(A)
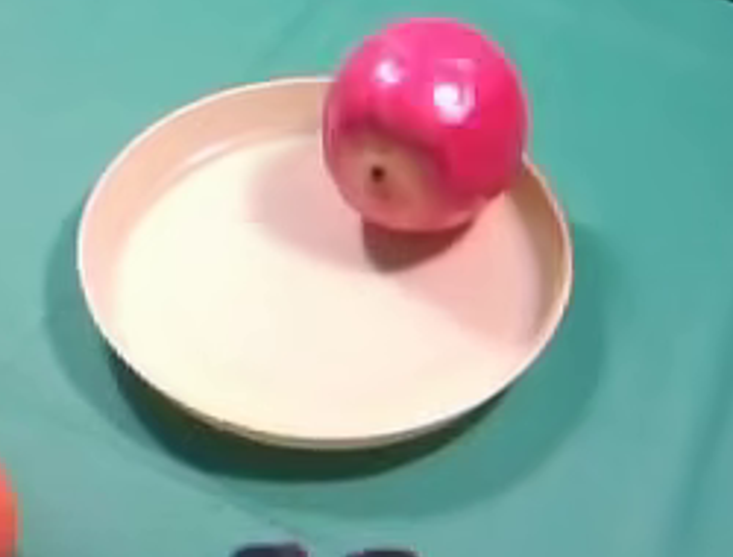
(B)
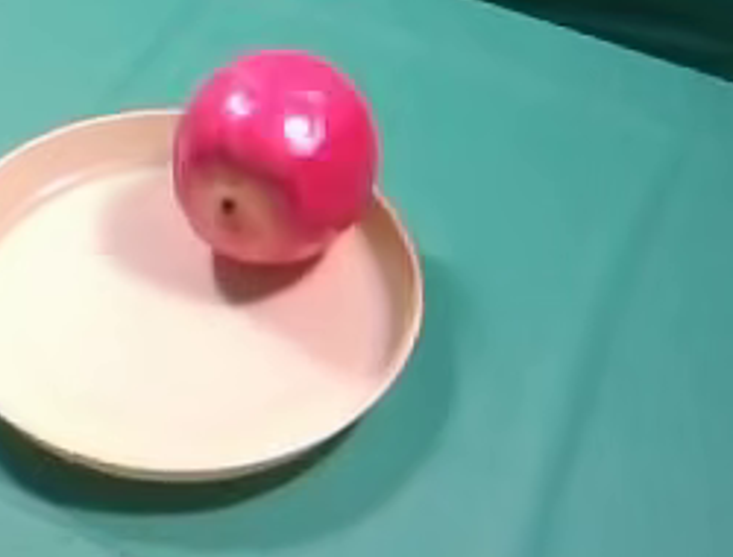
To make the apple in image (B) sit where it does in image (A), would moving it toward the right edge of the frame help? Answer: yes
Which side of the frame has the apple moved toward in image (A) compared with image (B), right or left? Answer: right
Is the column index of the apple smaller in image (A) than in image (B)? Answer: no
